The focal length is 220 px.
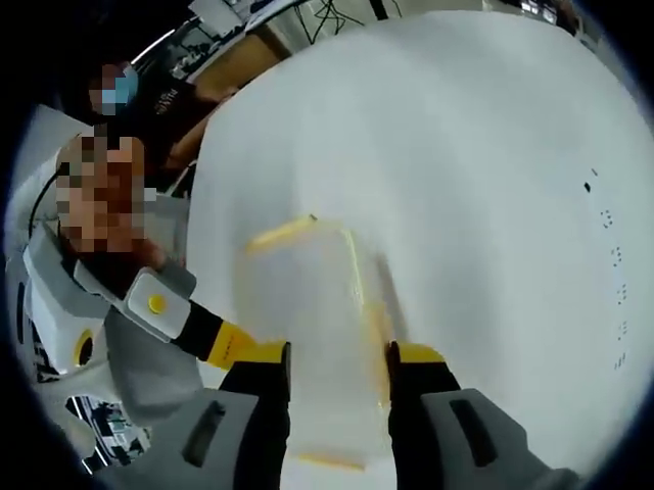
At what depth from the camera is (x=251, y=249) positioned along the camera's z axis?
252mm

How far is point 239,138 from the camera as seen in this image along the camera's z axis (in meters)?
0.326

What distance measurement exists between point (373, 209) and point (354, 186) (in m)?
0.033

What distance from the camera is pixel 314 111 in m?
0.257

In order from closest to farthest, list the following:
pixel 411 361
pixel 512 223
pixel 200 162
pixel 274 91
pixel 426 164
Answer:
pixel 411 361
pixel 512 223
pixel 426 164
pixel 274 91
pixel 200 162

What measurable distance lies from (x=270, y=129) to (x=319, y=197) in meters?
0.171

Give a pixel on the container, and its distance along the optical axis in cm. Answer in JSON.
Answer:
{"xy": [312, 306], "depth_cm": 20.4}

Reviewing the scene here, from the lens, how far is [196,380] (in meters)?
0.278

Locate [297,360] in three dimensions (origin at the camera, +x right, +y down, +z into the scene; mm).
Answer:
(-38, 116, 199)

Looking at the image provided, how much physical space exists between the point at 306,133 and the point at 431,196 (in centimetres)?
18.0

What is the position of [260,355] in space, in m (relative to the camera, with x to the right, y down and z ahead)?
(-0.034, 0.049, 0.086)

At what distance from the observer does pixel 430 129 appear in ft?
0.605

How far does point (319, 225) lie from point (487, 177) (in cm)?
17.2

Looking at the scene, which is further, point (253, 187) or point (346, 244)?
point (253, 187)

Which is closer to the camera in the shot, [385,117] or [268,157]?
[385,117]

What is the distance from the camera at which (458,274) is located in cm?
15.4

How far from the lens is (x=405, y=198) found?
0.606ft

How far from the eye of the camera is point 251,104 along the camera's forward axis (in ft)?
1.126
